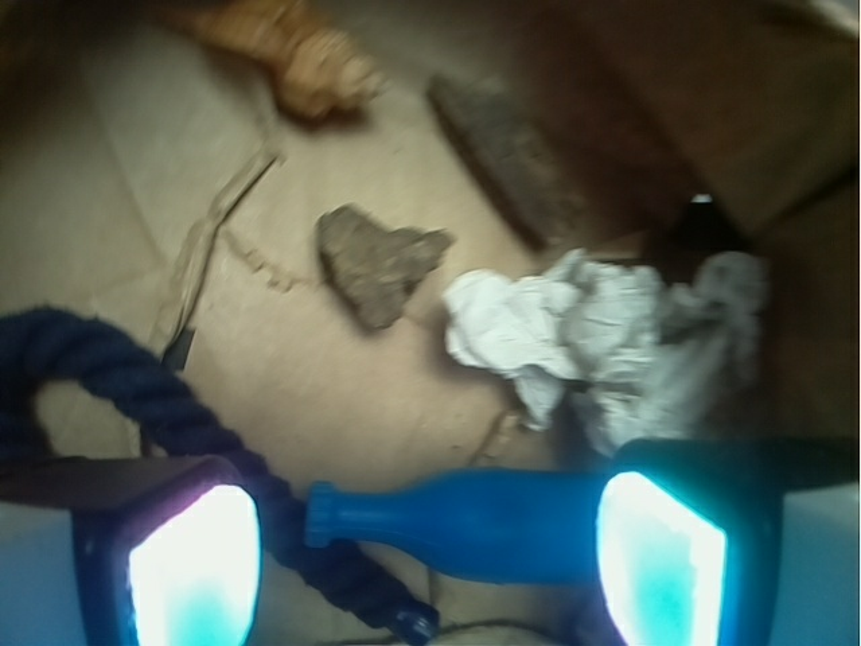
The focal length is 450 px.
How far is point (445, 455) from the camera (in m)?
0.149
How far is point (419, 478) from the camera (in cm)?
14.7
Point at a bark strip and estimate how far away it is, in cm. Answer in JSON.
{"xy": [506, 133], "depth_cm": 14.4}
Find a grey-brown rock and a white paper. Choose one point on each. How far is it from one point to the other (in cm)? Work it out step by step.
Grey-brown rock: pixel (376, 264), depth ≈ 12.2 cm
White paper: pixel (592, 335), depth ≈ 12.1 cm
Difference across the image ≈ 6.2 cm
Depth difference = 12.2 − 12.1 = 0.1 cm
Distance = √(difference across the image² + depth difference²) = √(6.2² + 0.1²) = 6.2 cm
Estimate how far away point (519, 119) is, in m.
0.146
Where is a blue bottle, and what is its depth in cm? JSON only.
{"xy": [471, 526], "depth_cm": 12.0}
